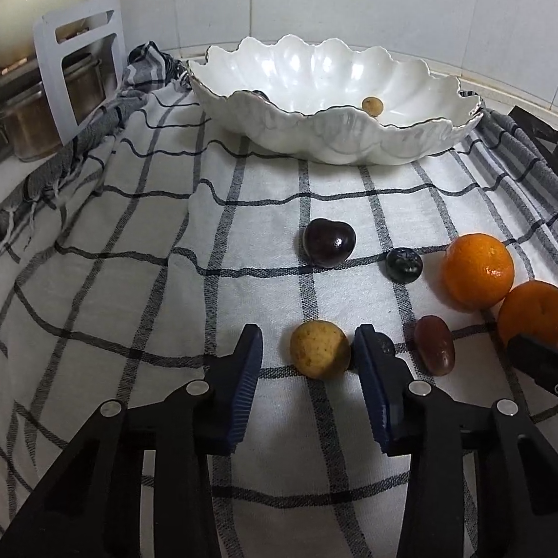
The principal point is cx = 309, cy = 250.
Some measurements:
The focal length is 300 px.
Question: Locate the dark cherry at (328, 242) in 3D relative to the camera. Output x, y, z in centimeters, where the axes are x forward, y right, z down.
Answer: 16.1, 1.1, -0.7

